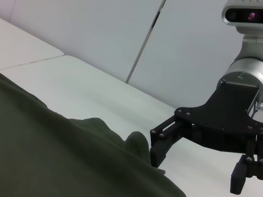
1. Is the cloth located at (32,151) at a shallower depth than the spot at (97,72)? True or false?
True.
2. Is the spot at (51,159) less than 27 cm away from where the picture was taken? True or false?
False.
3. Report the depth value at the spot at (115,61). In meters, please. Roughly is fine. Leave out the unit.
0.83
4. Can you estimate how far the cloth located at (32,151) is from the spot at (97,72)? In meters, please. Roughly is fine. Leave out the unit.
0.42
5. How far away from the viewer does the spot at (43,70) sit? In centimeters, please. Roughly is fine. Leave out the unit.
67
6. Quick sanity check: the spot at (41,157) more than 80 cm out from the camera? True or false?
False.
